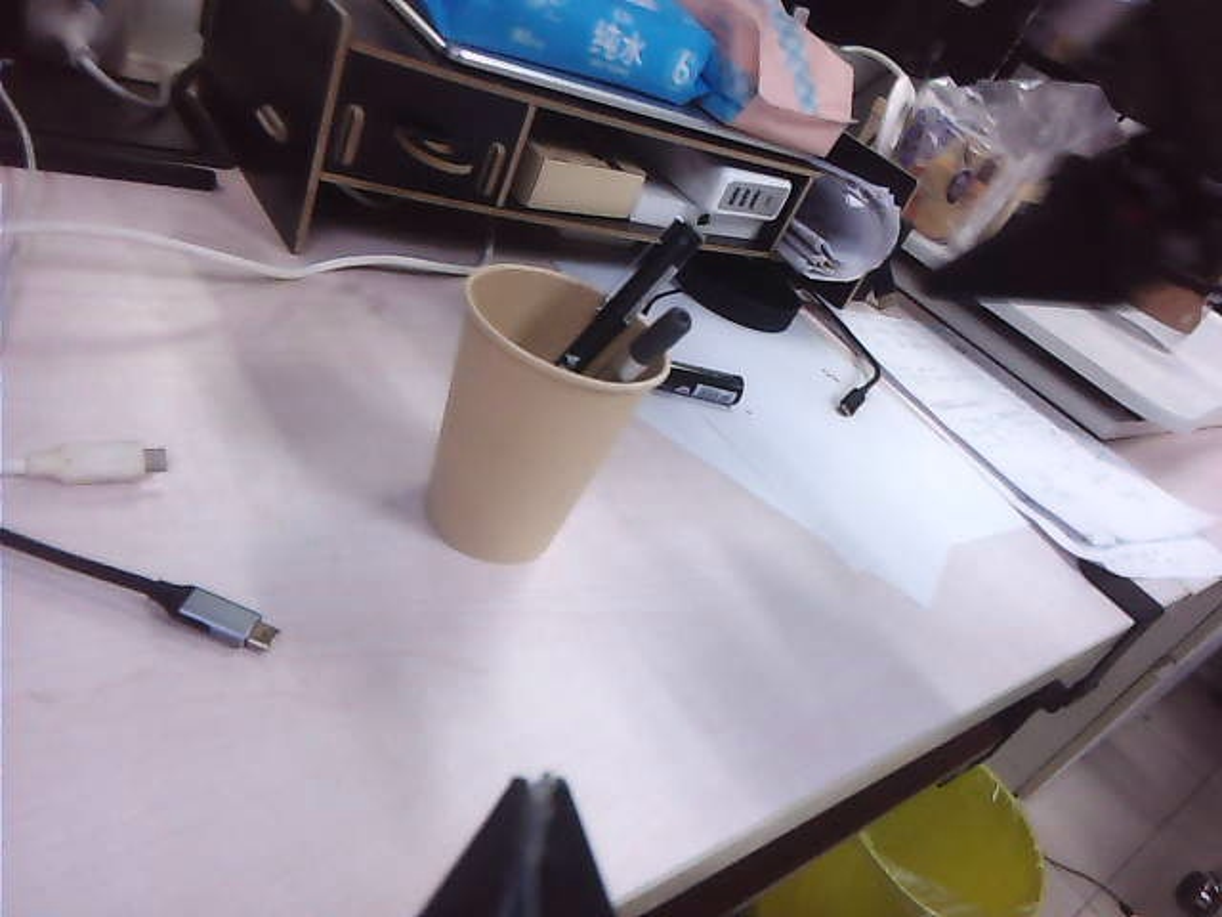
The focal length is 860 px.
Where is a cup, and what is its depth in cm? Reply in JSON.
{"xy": [531, 428], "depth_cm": 28.5}
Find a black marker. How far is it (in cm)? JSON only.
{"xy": [676, 247], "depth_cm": 30.0}
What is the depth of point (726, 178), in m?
0.577
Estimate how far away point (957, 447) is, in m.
0.604
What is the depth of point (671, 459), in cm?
43.8
